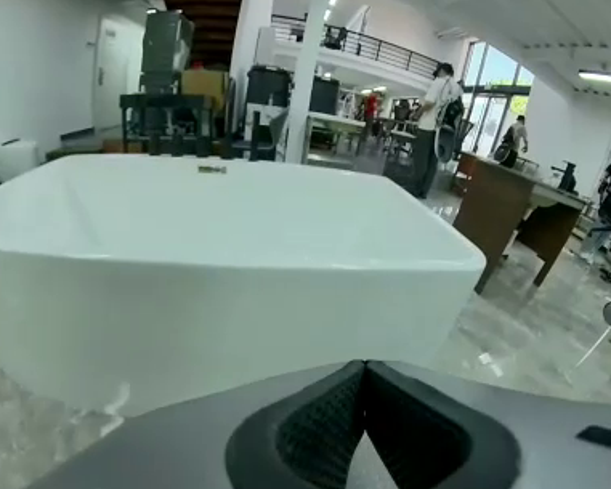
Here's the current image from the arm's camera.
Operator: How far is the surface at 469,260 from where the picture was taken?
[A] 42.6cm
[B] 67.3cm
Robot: [A] 42.6cm
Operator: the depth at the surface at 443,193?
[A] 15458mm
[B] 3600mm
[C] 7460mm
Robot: [B] 3600mm
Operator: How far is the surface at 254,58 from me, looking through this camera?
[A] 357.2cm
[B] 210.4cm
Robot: [A] 357.2cm
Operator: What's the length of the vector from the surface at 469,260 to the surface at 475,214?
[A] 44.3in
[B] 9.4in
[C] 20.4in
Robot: [A] 44.3in
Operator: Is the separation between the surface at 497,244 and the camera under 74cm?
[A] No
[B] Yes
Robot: [A] No
